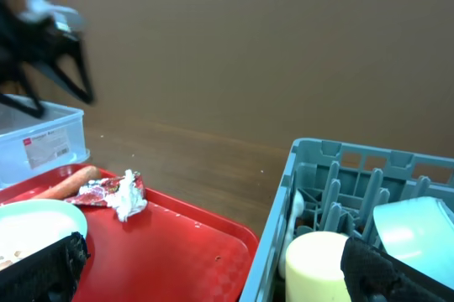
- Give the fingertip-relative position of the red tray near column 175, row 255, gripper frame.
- 4.7 cm left, 18.6 cm down and 17.9 cm forward.
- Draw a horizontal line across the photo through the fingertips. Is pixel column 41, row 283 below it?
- Yes.
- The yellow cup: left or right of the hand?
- Right!
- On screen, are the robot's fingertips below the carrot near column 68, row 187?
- Yes.
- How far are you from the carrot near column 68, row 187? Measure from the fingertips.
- Close to 40.8 cm.
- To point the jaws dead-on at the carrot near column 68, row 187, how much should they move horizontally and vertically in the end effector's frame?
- Move the gripper 23.1 cm left and 16.2 cm down.
